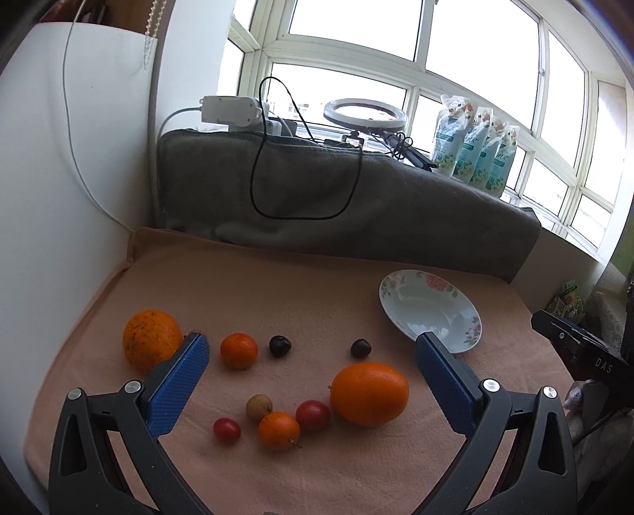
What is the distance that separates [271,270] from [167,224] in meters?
0.208

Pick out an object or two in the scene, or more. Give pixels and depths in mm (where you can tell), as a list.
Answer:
- pink cloth [277,285]: 363 mm
- white wall [60,198]
- floral bowl [430,309]: 365 mm
- grey blanket [337,206]: 375 mm
- ring light [365,115]
- longan [258,407]: 188 mm

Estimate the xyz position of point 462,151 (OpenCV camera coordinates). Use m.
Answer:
(0.395, -0.294, 0.505)

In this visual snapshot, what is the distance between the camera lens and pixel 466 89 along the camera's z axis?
0.795 meters

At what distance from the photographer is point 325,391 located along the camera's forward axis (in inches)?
9.25

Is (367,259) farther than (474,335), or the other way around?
(367,259)

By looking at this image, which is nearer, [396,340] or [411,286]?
[396,340]

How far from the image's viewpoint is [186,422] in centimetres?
17.2

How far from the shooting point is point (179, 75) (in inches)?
12.10

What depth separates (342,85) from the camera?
2.947ft

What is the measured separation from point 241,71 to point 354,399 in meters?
1.142

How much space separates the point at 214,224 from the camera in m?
0.406

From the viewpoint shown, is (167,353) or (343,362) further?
(343,362)

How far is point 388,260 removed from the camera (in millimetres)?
439

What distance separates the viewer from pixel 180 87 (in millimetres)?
332

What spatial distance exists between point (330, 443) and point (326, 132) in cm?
107.9

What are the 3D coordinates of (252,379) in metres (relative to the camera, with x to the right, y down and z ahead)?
(-0.064, 0.124, 0.234)

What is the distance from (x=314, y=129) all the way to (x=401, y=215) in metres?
0.800
